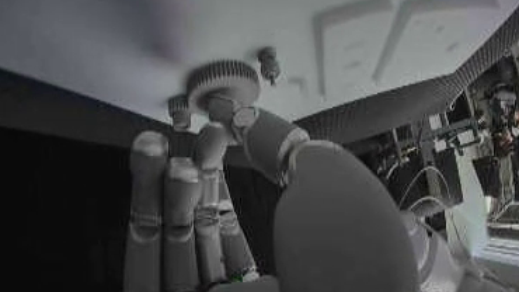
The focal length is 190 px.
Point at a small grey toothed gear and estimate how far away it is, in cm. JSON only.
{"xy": [233, 79], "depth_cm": 12.6}
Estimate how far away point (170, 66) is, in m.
0.115
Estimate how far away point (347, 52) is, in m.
0.129
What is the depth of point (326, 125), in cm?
35.5
